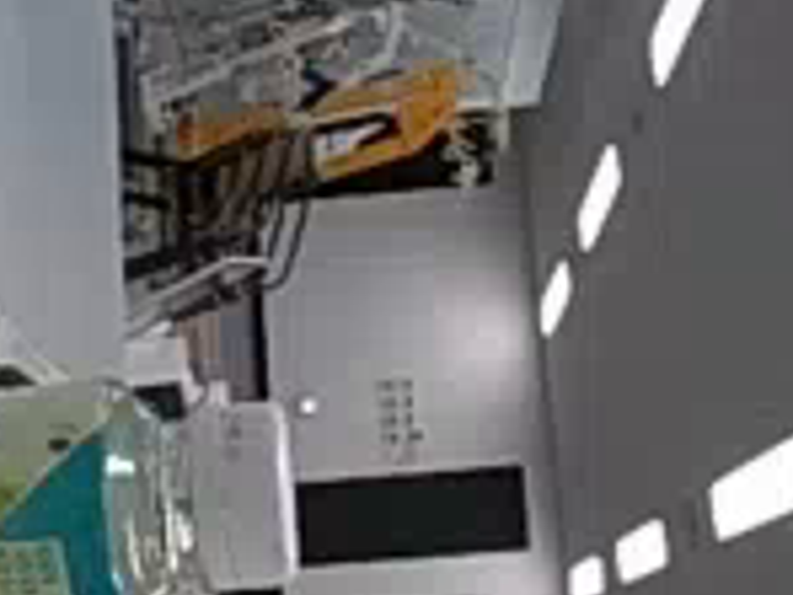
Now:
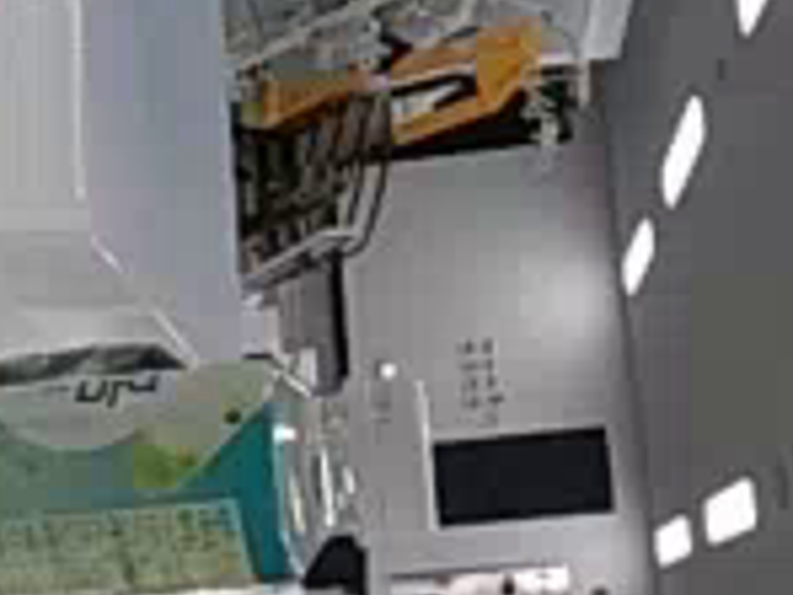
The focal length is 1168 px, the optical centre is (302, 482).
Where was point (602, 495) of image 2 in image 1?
[518, 533]
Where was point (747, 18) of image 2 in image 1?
[661, 71]
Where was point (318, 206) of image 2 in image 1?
[238, 239]
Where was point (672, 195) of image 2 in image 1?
[588, 239]
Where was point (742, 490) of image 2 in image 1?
[653, 530]
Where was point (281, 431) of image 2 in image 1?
[115, 462]
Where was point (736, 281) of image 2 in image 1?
[649, 325]
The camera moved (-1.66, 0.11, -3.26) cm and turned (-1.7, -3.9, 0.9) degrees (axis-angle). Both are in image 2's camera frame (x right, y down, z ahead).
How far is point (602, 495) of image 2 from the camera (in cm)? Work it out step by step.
Same point in image 1: (518, 533)
Lens distortion: small
Without the rotation = (518, 533) rotated by (1.7, 3.9, -0.9) degrees = (602, 495)
Parallax in x = 602 - 602 = 0 px, too small to triangulate
Estimated depth ≈ 791.7 cm
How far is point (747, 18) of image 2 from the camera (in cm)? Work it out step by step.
Same point in image 1: (661, 71)
Lens distortion: small
Without the rotation = (661, 71) rotated by (1.7, 3.9, -0.9) degrees = (748, 15)
Parallax in y = 15 - 18 = -3 px, too small to triangulate
Estimated depth ≈ 567.1 cm
